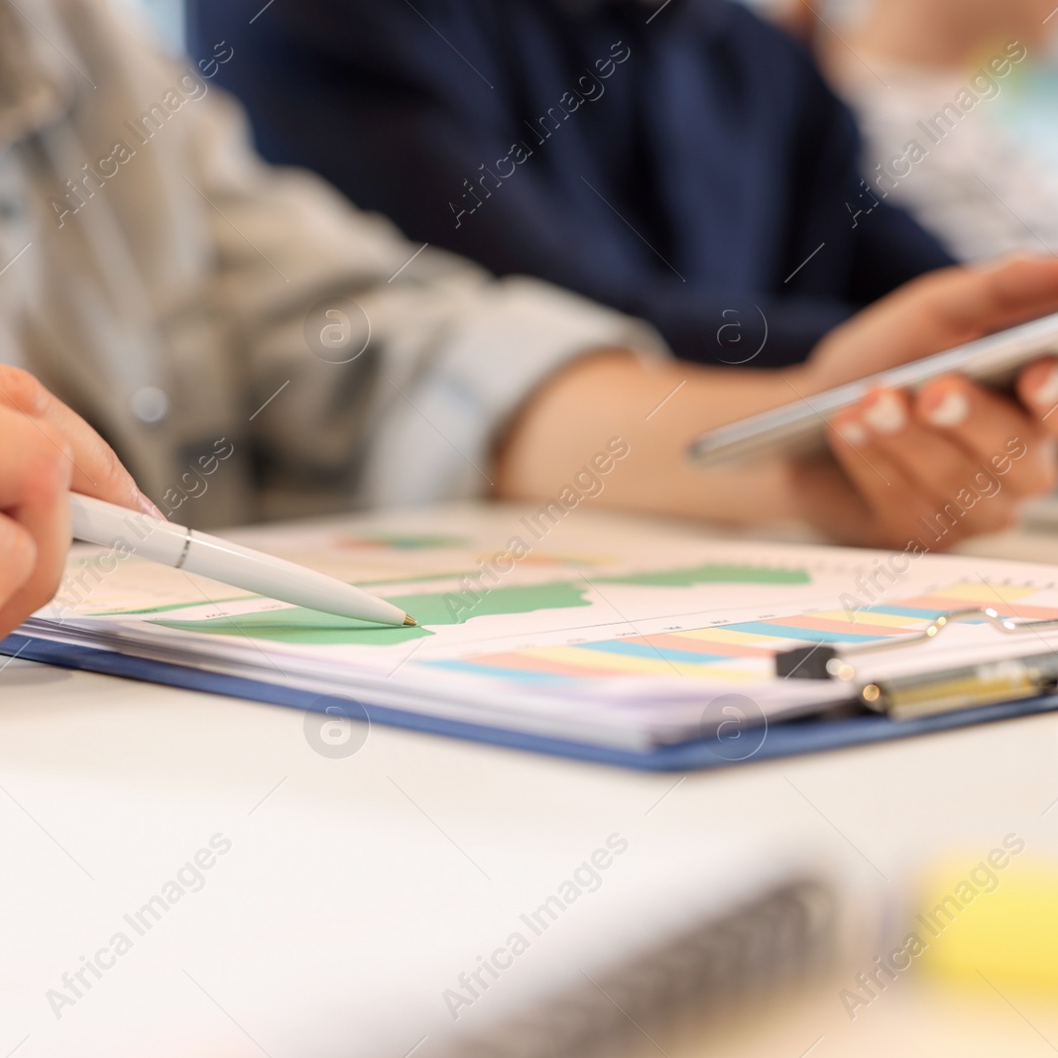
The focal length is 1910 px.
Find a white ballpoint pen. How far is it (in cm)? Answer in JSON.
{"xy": [225, 560], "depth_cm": 42.3}
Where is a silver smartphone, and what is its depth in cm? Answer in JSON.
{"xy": [971, 360], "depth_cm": 57.5}
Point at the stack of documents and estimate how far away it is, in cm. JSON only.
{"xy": [591, 622], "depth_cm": 43.7}
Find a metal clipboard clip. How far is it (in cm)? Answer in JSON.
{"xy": [1015, 673], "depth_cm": 38.7}
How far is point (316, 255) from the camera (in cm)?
83.0
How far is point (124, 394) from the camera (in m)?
0.767
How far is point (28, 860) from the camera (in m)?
0.340
